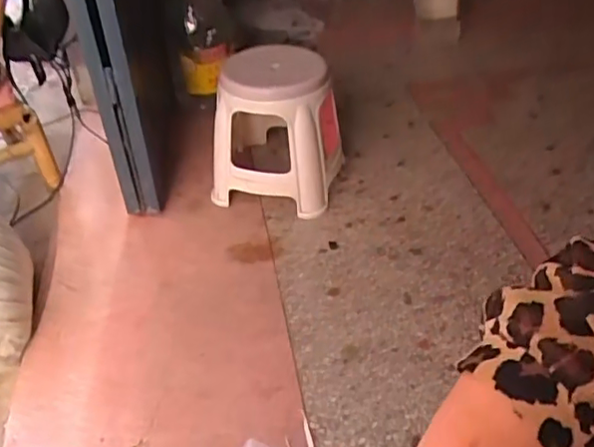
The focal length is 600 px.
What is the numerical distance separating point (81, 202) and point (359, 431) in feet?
3.286

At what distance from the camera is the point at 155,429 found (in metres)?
1.009

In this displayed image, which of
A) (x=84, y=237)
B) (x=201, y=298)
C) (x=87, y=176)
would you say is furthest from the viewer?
(x=87, y=176)

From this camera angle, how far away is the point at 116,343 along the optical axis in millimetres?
1183

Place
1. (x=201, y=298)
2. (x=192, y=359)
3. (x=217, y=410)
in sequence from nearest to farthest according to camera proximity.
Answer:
(x=217, y=410) → (x=192, y=359) → (x=201, y=298)

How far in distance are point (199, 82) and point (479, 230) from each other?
1094mm

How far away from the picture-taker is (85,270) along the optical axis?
1.351 meters

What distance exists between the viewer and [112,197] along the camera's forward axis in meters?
1.560

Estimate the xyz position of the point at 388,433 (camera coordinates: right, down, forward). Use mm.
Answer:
(153, 351, 998)

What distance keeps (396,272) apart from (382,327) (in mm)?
186

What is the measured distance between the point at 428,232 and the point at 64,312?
2.776 feet

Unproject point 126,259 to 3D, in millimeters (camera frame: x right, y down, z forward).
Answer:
(-388, 83, 1355)

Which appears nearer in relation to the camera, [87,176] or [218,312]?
[218,312]

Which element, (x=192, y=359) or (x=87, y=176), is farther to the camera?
(x=87, y=176)

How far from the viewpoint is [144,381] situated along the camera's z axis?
3.618 feet

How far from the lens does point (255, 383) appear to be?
1082 mm

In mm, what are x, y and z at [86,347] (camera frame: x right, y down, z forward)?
(-415, 244, 1174)

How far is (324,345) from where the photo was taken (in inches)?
45.74

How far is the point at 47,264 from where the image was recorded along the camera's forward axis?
1410mm

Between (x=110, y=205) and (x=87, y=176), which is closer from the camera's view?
(x=110, y=205)

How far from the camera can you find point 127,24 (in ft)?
5.433

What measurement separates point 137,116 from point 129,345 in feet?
1.628

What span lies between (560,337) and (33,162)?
1.585 meters
